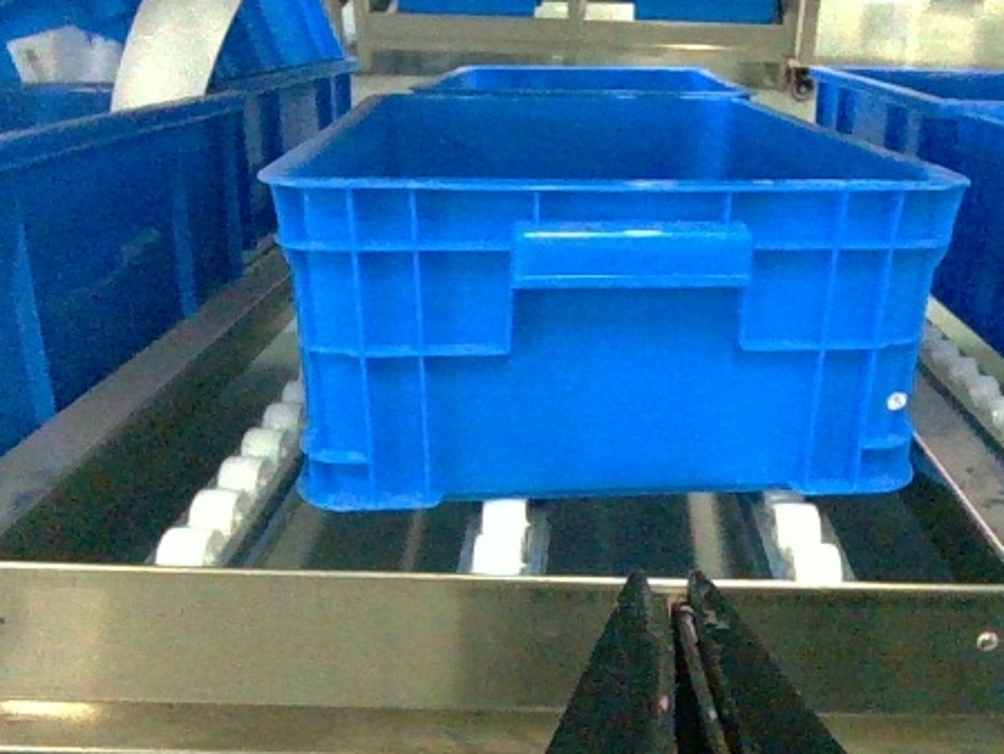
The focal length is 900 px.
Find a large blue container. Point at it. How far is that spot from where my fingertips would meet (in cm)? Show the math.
Where the fingertips would meet: pixel (670, 571), depth ~ 10.0 cm
Large blue container: pixel (575, 291), depth ~ 39.8 cm
Forward = object depth - fingertip depth = 39.8 - 10.0 = 29.8 cm
Right of the fingertips ~ -1.6 cm
Down from the fingertips ~ -5.6 cm
Distance = sqrt(forward**2 + right**2 + down**2) = sqrt(29.8**2 + (-1.6)**2 + (-5.6)**2) = 30.4 cm
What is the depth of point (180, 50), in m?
0.691
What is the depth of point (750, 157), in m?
0.717
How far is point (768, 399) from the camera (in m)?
0.433
